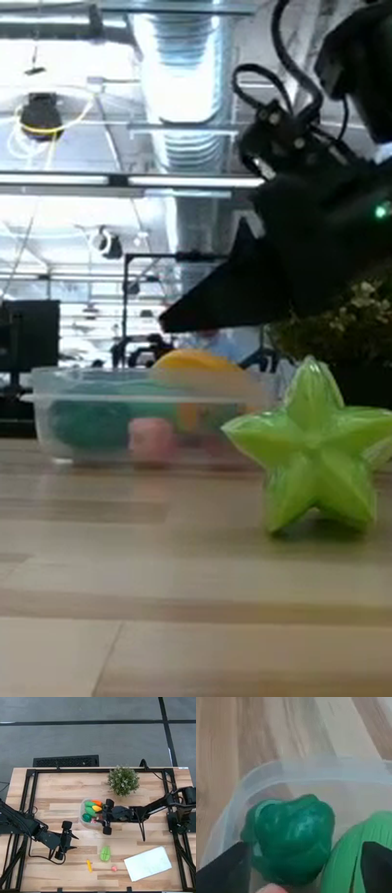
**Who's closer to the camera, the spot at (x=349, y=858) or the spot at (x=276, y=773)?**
the spot at (x=349, y=858)

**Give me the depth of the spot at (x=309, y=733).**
approximately 31.3 cm

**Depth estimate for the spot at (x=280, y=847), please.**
approximately 16.1 cm

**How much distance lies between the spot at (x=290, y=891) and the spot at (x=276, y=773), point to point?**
approximately 7.0 cm

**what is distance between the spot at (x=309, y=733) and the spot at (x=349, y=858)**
approximately 18.1 cm

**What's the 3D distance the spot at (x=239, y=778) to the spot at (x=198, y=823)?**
approximately 5.3 cm

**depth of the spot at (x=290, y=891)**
approximately 18.7 cm

